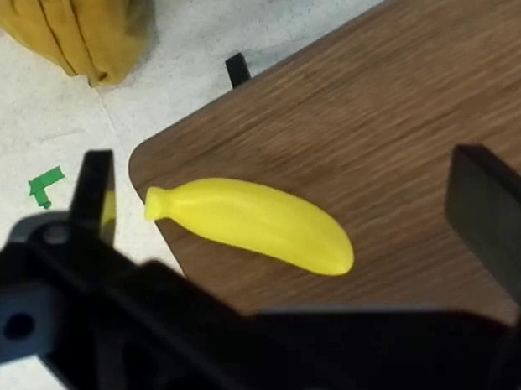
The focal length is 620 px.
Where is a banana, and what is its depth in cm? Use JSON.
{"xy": [242, 213], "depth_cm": 28.8}
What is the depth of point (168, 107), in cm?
108.4
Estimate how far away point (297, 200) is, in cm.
29.7
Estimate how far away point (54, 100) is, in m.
1.157
